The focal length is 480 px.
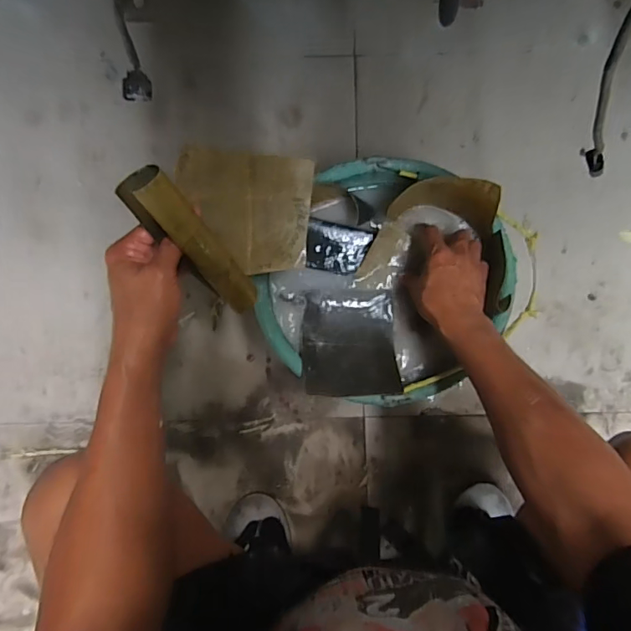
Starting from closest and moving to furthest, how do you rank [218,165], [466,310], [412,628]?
[412,628] → [218,165] → [466,310]

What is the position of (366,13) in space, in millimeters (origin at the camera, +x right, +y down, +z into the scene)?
(82, -489, 775)

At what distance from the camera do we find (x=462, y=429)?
73.6 centimetres

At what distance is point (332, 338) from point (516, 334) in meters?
0.357

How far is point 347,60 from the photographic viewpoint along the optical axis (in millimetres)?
800

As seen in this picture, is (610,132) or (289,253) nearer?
(289,253)

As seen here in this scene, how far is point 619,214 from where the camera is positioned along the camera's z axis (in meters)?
0.781

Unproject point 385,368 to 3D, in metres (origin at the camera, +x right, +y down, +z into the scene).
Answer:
(0.082, 0.062, 0.561)

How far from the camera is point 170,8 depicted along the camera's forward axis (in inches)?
30.21

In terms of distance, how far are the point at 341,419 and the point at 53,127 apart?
26.68 inches

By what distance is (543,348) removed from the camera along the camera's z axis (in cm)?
76.0

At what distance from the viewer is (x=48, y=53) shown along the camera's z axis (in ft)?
2.620

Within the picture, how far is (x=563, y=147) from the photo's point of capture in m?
0.775

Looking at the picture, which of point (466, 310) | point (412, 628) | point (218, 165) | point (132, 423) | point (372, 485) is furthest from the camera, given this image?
point (372, 485)

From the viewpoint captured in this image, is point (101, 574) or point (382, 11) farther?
point (382, 11)

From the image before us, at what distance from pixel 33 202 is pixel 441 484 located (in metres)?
0.805

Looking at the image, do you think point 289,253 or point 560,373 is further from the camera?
point 560,373

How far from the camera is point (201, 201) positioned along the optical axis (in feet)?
1.393

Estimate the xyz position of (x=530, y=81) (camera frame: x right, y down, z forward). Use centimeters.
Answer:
(36.2, -39.5, 80.6)

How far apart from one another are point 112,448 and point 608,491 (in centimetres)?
37.7

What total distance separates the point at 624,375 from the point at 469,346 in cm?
45.6

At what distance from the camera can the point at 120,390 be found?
378 mm

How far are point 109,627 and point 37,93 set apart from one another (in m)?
0.813
